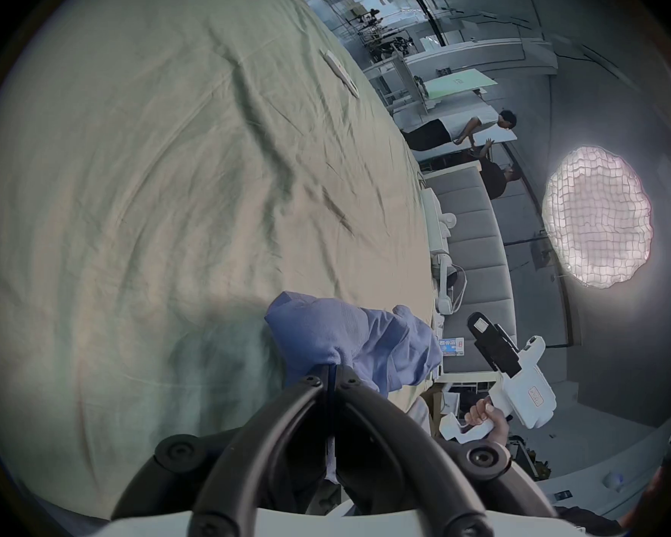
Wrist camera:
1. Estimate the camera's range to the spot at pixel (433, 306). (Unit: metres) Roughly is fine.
Estimated at 0.76 metres.
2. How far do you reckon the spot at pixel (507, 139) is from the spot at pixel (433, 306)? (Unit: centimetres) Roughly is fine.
Looks like 277 centimetres.
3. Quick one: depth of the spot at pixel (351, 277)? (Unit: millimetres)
It's roughly 280 millimetres from the lens.
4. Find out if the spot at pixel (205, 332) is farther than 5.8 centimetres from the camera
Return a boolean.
True
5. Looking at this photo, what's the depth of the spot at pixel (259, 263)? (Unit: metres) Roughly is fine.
Roughly 0.16 metres.
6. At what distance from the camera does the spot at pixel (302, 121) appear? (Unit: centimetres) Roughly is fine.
Estimated at 24 centimetres.
